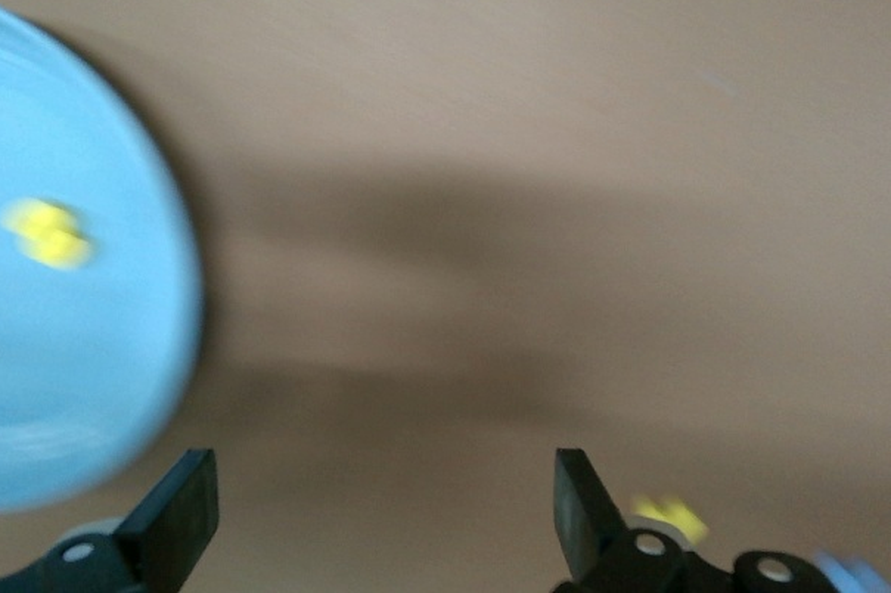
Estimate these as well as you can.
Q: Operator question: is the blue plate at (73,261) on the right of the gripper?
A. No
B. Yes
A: A. No
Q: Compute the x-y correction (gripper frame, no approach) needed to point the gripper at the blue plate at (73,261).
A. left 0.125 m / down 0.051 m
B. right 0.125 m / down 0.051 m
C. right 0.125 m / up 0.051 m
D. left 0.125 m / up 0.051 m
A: D. left 0.125 m / up 0.051 m
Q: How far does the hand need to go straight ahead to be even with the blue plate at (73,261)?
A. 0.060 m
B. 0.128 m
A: A. 0.060 m
